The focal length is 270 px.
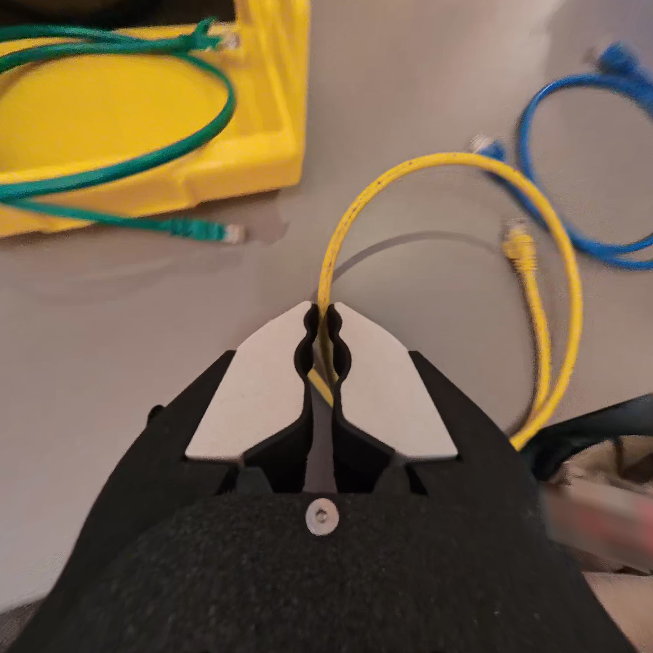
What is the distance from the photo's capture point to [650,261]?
0.680 feet

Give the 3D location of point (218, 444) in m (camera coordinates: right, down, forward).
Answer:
(-0.026, 0.028, 0.065)

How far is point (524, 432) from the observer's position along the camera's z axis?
7.04 inches

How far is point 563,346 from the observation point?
0.20 m

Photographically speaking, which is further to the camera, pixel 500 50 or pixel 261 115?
pixel 500 50

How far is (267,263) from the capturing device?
18.4 centimetres

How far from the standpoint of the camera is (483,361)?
0.627 ft

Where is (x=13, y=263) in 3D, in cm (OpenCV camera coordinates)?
(-19.1, -3.8, 16.7)

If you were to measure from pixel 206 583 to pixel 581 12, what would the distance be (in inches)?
17.82

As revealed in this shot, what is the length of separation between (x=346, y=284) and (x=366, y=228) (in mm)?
45

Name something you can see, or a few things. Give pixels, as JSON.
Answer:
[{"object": "yellow cord", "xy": [417, 166]}]

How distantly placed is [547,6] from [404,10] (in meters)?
0.13

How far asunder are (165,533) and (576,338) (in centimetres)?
24.8

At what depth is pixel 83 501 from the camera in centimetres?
15.3

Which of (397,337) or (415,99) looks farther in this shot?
(415,99)

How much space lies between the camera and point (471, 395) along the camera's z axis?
0.19m

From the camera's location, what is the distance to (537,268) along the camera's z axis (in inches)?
8.10

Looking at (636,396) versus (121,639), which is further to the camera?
(636,396)
